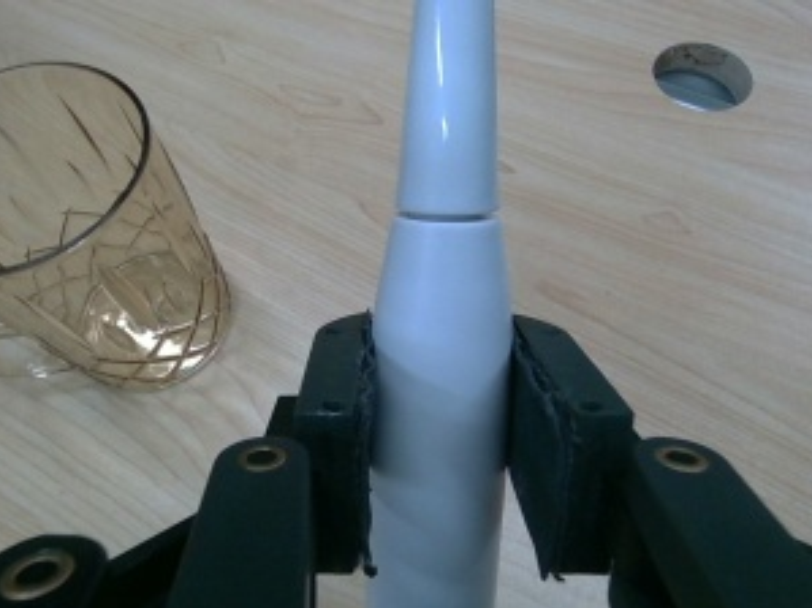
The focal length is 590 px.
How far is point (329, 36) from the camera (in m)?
0.325
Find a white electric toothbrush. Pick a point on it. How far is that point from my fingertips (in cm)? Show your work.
Where the fingertips would meet: pixel (433, 370), depth: about 11.2 cm
White electric toothbrush: pixel (441, 318), depth: about 8.8 cm
Ahead = object depth - fingertip depth = 8.8 - 11.2 = -2.4 cm
Right of the fingertips: about -0.1 cm
Down from the fingertips: about -0.9 cm
Total distance = sqrt(ahead^2 + right^2 + down^2) = sqrt((-2.4)^2 + (-0.1)^2 + (-0.9)^2) = 2.6 cm
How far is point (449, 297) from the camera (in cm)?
8.7
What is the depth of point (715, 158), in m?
0.278
